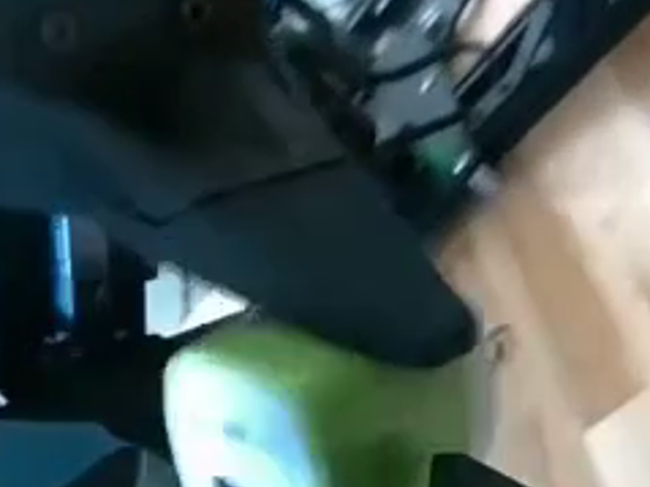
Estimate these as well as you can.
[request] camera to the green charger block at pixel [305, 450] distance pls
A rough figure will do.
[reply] 10 cm
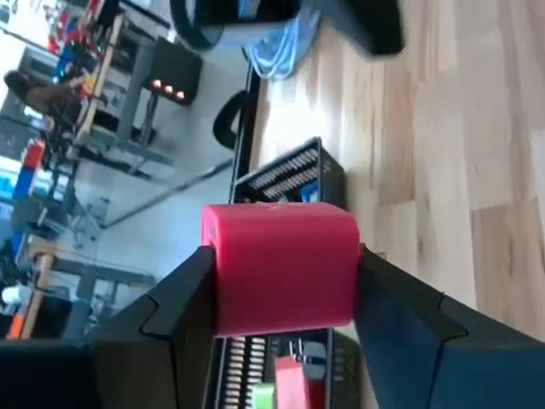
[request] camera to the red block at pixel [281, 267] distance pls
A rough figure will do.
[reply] 9 cm
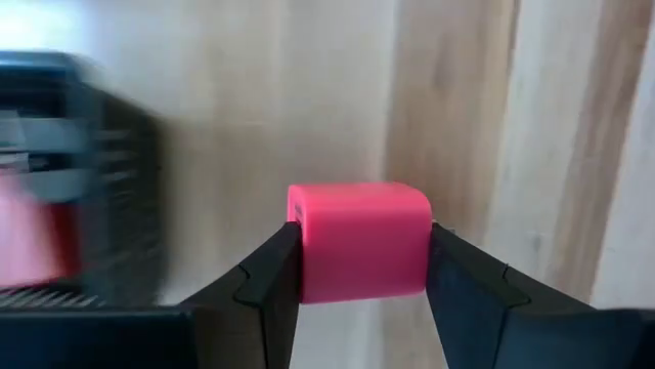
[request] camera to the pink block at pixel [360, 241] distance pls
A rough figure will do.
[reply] 9 cm
